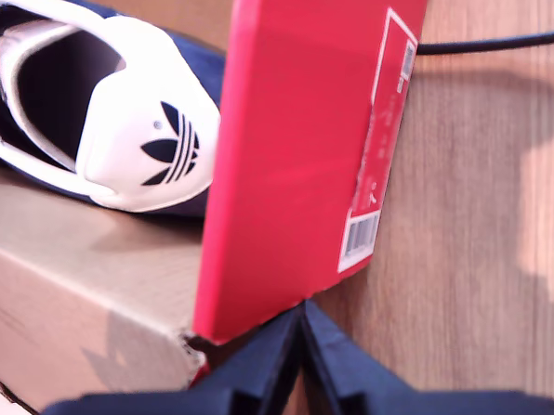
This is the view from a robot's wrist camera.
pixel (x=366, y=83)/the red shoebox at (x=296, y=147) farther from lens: Pixel (x=366, y=83)
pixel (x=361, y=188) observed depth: 14.3 cm
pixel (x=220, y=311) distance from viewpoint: 9.0 cm
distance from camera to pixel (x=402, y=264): 18.1 cm
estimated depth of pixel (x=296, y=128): 9.8 cm
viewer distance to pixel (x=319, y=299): 20.2 cm
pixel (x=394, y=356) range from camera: 18.4 cm
